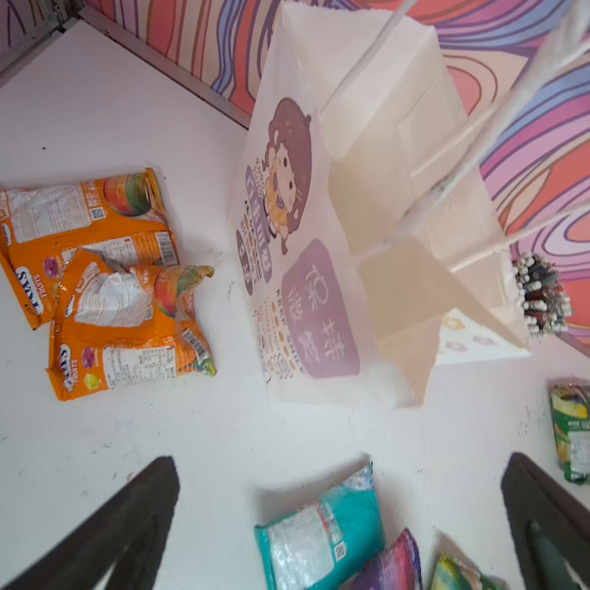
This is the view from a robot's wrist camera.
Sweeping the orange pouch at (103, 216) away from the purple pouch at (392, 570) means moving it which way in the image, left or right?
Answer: left
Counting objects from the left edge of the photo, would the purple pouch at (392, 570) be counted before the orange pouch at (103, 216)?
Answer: no
